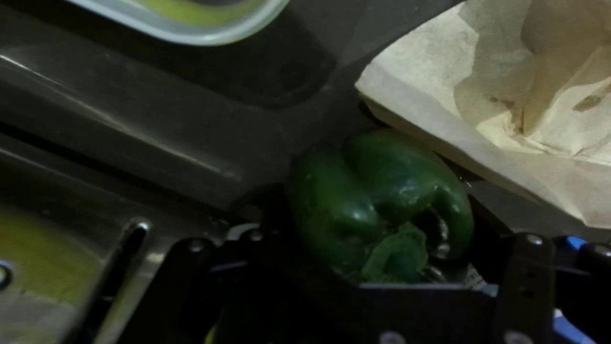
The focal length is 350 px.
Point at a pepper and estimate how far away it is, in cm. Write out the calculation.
Position in the image: (378, 201)
Edge pixels: (299, 234), (461, 187)
Size in the image = √((461 − 299)² + (234 − 187)²) = 169 px
Real size ≈ 6.3 cm
Distance from the camera = focal length × real size ÷ size in the image = 350 × 6.3 ÷ 169 = 13.0 cm
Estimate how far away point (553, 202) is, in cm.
15.6
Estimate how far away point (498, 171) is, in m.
0.149
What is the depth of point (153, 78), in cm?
17.4
